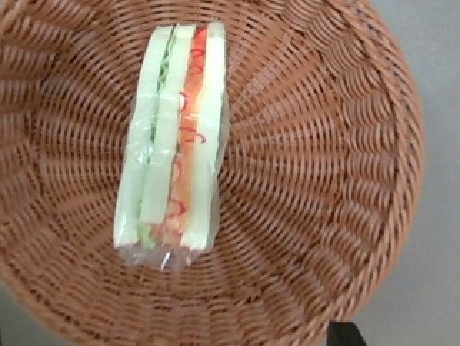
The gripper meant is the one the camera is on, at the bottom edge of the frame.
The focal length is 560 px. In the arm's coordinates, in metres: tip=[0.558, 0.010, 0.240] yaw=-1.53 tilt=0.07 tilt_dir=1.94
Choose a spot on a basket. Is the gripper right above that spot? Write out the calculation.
Basket: at (322, 172)
Going straight down, the gripper lands at: (199, 211)
Gap right in the image ≈ 0.076 m
Gap up in the image ≈ -0.004 m
Image right, in the arm's axes = (cos(yaw), sin(yaw)) = (cos(-1.53), sin(-1.53)) = (0.041, -0.999)
Image up, in the arm's axes = (-sin(yaw), cos(yaw)) = (0.999, 0.041)
Move = gap right · image right + gap up · image up = 0.076 · (0.041, -0.999) + (-0.004) · (0.999, 0.041) = (-0.001, -0.076) m
New position = tip + move = (0.558, 0.010) + (-0.001, -0.076) = (0.557, -0.066) m
Length of the move = √((-0.001)² + (-0.076)²) = 0.076 m
Lined up (within 0.02 m)? 0.076 ≥ 0.02, so no
